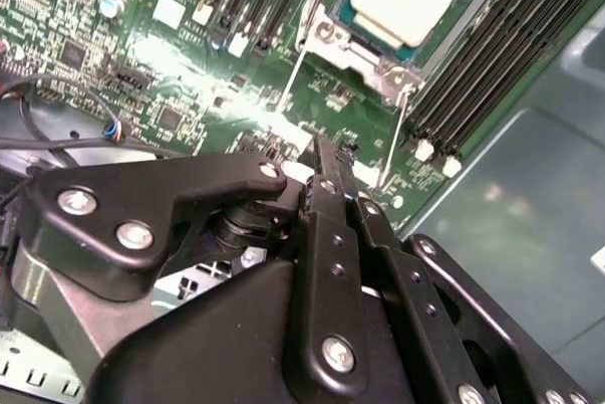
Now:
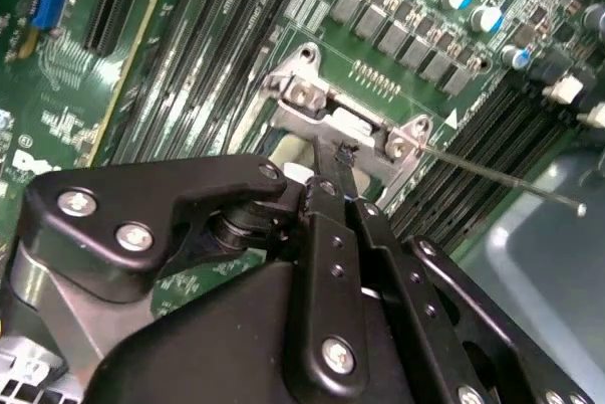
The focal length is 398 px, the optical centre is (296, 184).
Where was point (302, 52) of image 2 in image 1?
out of view
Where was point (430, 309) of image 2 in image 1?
on the gripper
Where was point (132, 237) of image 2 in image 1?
on the gripper
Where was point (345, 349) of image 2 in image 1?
on the gripper
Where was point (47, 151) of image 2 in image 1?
out of view
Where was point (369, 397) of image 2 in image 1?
on the gripper
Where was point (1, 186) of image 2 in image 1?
out of view
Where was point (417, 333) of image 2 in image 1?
on the gripper
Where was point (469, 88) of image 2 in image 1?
out of view
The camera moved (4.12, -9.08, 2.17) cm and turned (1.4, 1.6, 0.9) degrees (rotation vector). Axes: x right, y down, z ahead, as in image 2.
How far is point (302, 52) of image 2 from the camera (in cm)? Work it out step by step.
In image 1: out of view, so can't triangulate
Estimated depth ≈ 15.1 cm
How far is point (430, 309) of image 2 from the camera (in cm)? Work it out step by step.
In image 1: it moves with the camera, so can't triangulate
Estimated depth ≈ 8.6 cm
